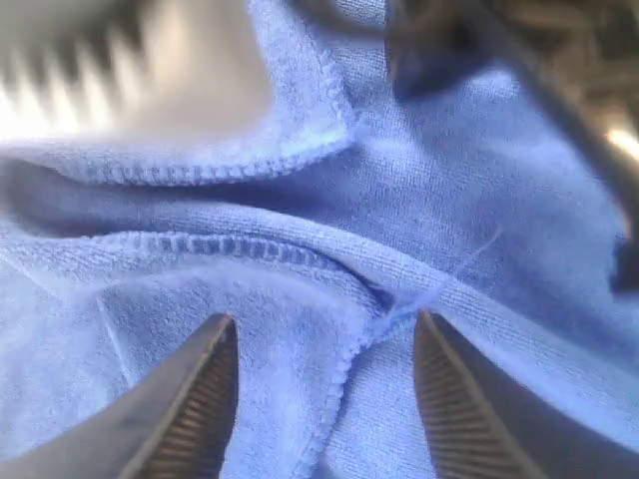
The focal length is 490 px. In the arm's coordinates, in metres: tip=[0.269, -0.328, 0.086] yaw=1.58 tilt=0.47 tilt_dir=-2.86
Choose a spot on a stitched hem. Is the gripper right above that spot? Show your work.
Stitched hem: pixel (343, 369)
Where the gripper would land: (342, 322)
Error right in the image ≈ 0.001 m
Error up in the image ≈ -0.016 m
Image right, in the arm's axes = (cos(yaw), sin(yaw)) = (cos(1.58), sin(1.58)) = (-0.009, 1.000)
Image up, in the arm's axes = (-sin(yaw), cos(yaw)) = (-1.000, -0.009)
Move = error right × image right + error up × image up = 0.001 × (-0.009, 1.000) + (-0.016) × (-1.000, -0.009) = (0.016, 0.001) m
Target = tip + move = (0.269, -0.328) + (0.016, 0.001) = (0.285, -0.327) m
Distance to move = √(0.016² + 0.001²) = 0.016 m
Lined up (within 0.02 m)? 0.016 < 0.02, so yes
